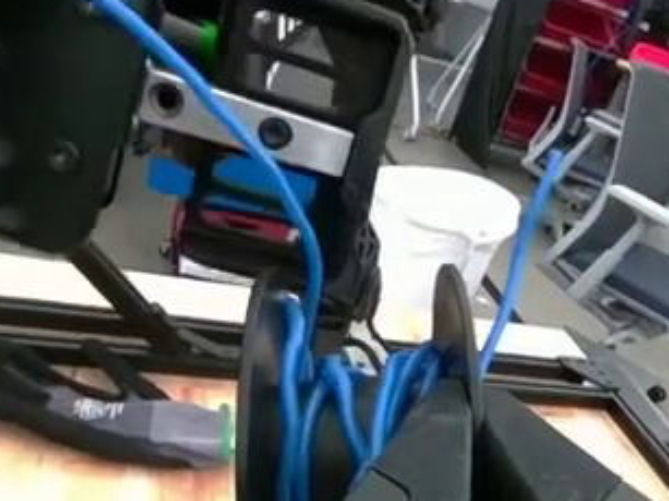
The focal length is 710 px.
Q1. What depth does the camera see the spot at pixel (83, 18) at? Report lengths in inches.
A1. Roughly 4.7 in from the viewpoint.

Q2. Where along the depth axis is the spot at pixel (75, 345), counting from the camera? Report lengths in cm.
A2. 64.3 cm, roughly.

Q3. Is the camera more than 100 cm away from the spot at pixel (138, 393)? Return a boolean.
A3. false

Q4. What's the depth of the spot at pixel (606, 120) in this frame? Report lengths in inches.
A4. That's 136.8 in.

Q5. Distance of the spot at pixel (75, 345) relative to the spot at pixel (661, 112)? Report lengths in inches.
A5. Close to 88.0 in.

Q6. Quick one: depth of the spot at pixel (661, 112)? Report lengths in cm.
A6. It's about 233.7 cm away.

